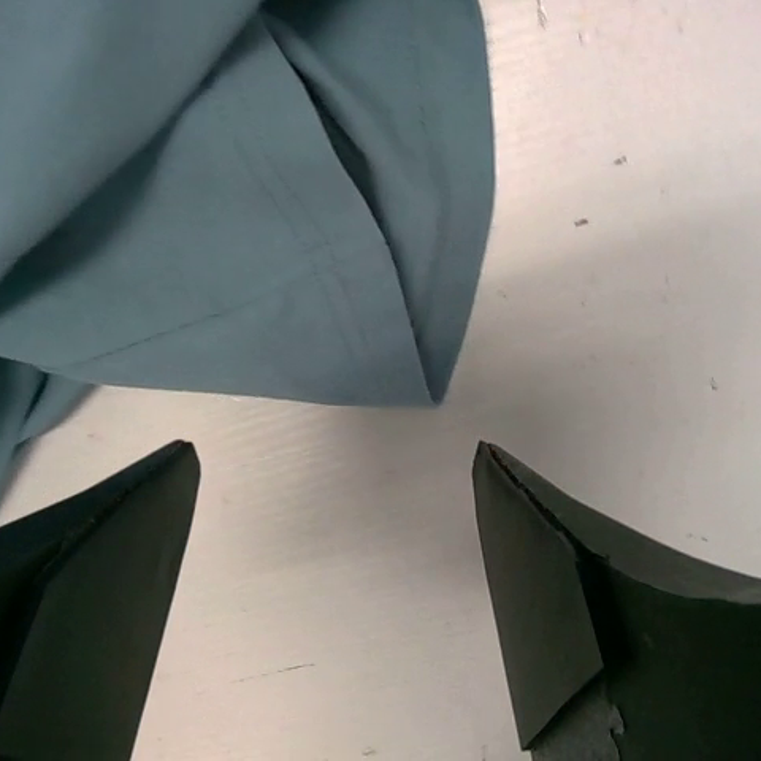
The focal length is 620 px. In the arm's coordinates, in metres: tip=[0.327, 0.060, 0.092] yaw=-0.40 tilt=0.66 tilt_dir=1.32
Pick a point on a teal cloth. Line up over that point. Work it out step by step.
Teal cloth: at (227, 197)
Where the gripper would land: (366, 387)
Offset right in the image ≈ -0.040 m
Offset up in the image ≈ 0.063 m
Image right, in the arm's axes = (cos(yaw), sin(yaw)) = (cos(-0.40), sin(-0.40)) = (0.921, -0.389)
Image up, in the arm's axes = (-sin(yaw), cos(yaw)) = (0.389, 0.921)
Move = offset right · image right + offset up · image up = -0.040 · (0.921, -0.389) + 0.063 · (0.389, 0.921) = (-0.012, 0.074) m
New position = tip + move = (0.327, 0.060) + (-0.012, 0.074) = (0.315, 0.134) m
Distance to move = √((-0.012)² + 0.074²) = 0.075 m
Already lined up (within 0.02 m)? 0.075 ≥ 0.02, so no
